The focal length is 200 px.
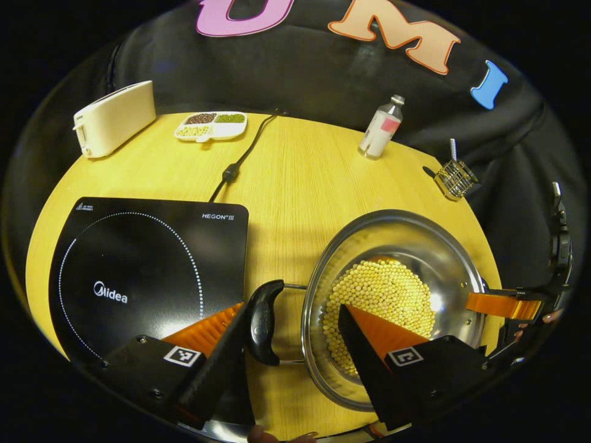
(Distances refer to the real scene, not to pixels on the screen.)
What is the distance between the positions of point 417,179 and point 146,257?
0.549 meters

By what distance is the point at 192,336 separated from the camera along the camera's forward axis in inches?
3.31

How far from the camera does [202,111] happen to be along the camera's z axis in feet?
1.534

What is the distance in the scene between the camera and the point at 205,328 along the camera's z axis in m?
0.097

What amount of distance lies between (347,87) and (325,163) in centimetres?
29.6

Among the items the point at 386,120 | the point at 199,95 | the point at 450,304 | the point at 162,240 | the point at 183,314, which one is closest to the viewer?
the point at 183,314

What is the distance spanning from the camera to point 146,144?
0.987 feet

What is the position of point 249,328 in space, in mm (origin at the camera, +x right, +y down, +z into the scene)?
(-32, 84, 115)

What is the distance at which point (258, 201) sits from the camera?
0.891 ft

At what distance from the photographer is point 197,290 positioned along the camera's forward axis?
0.139m

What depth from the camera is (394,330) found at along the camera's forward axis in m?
0.095

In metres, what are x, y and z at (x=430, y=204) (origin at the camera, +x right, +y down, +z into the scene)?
(0.307, -0.045, 0.371)

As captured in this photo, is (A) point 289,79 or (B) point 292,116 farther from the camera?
(B) point 292,116

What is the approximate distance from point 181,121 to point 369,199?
0.489 metres

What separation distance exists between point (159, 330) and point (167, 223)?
11.5 centimetres

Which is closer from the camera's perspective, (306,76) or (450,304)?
(450,304)

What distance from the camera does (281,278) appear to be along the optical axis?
20.9 centimetres

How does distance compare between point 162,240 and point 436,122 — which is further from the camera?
point 436,122

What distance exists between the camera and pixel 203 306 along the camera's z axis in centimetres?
13.2

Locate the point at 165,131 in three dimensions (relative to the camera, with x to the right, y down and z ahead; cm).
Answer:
(-30.4, -24.1, 34.2)

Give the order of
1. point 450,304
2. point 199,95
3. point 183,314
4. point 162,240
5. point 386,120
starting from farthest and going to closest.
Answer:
point 199,95
point 386,120
point 450,304
point 162,240
point 183,314

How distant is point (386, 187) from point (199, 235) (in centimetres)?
34.8

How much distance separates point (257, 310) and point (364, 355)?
0.080m
